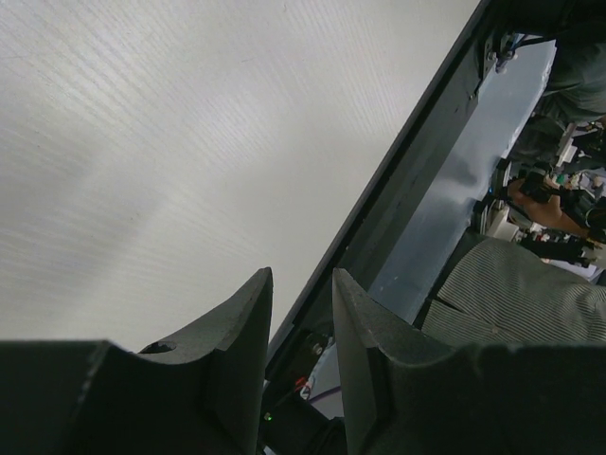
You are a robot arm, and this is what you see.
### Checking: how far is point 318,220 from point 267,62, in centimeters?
About 15.6 cm.

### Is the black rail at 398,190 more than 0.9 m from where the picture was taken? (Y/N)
N.

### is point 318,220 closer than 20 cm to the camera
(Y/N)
N.

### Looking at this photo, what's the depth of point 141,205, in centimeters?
About 19.2 cm.

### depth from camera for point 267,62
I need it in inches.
About 8.5 in.

